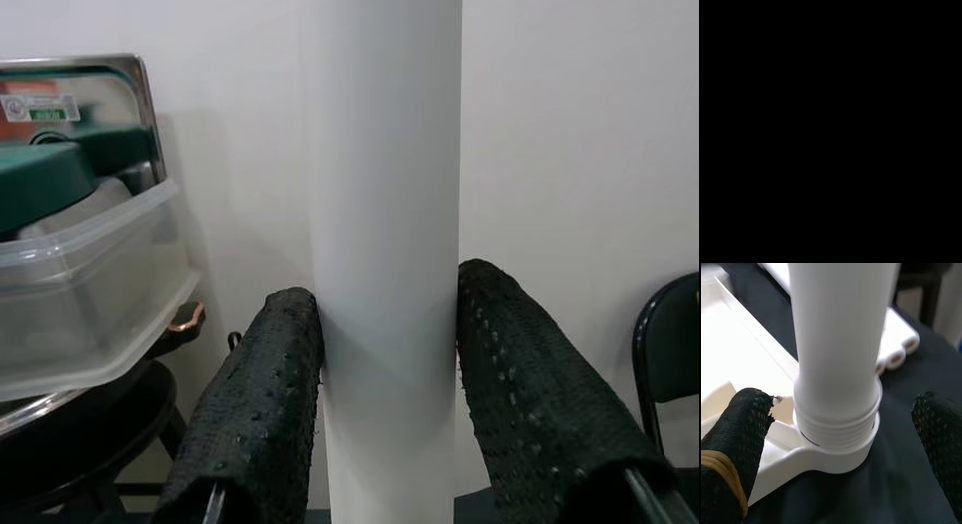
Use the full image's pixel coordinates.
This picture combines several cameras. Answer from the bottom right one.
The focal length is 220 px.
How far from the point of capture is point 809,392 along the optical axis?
0.336 ft

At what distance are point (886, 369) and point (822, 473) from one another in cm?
12.5

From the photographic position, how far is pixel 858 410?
10.6 cm

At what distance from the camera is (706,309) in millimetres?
287

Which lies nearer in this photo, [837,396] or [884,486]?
[837,396]

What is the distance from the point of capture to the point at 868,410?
0.365 ft

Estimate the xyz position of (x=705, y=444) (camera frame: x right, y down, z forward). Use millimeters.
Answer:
(-35, 14, 59)

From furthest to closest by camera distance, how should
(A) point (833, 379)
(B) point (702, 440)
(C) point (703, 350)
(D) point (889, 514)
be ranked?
(C) point (703, 350), (D) point (889, 514), (A) point (833, 379), (B) point (702, 440)

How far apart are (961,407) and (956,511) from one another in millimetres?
33

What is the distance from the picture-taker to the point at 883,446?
168mm

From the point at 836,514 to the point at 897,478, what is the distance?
0.05 metres

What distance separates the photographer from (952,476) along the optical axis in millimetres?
72

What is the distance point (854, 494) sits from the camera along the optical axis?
0.474 ft

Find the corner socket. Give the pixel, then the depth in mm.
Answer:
(837, 453), 132 mm

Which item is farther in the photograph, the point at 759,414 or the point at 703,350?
the point at 703,350

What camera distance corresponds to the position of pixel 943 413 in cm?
8.0

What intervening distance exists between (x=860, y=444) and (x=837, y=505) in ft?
0.14

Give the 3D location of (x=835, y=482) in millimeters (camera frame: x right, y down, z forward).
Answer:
(2, 61, 150)
